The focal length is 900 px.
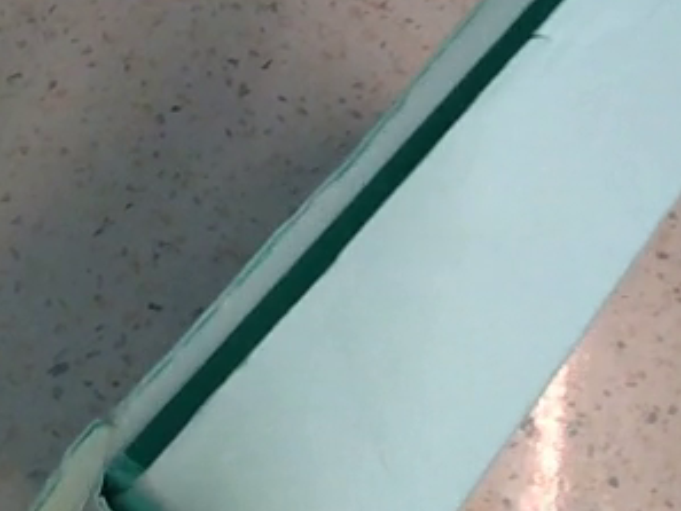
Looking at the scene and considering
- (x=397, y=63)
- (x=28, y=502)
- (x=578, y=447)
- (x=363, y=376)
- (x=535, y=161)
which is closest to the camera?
(x=363, y=376)

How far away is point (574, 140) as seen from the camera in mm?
157

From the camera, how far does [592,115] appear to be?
159 mm

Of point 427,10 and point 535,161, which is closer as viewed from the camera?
point 535,161

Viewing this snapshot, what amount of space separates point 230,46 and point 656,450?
17.0 cm

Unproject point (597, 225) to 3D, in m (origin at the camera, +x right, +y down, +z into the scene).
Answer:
(0.043, -0.005, 0.153)

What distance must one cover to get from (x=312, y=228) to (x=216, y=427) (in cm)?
3.4

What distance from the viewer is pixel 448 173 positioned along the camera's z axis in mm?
146

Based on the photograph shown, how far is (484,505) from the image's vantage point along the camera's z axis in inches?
9.42

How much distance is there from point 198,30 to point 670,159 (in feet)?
0.501

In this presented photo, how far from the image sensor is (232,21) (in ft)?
0.886

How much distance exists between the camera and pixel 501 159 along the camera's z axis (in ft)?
0.494

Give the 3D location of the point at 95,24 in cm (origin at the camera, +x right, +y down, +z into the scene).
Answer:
(-7.2, -6.8, 25.7)

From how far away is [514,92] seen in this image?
0.155 m

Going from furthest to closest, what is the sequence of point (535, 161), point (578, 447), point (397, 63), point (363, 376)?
point (397, 63) > point (578, 447) > point (535, 161) > point (363, 376)

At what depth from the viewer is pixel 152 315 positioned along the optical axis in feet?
0.764

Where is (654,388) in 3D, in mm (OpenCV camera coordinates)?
(90, 38, 265)

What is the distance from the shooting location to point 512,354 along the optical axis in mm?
141

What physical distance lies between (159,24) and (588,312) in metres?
0.168

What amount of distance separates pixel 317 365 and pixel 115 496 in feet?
0.111

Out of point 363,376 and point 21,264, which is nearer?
point 363,376

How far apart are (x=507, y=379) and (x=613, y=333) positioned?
138 mm

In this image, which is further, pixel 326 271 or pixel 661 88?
pixel 661 88
